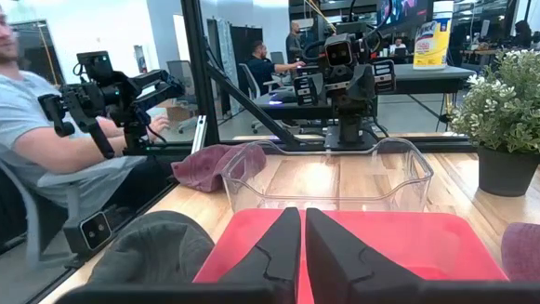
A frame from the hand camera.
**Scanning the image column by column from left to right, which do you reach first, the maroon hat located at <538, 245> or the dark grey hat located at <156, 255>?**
the dark grey hat

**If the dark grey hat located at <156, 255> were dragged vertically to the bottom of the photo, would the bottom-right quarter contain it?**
no

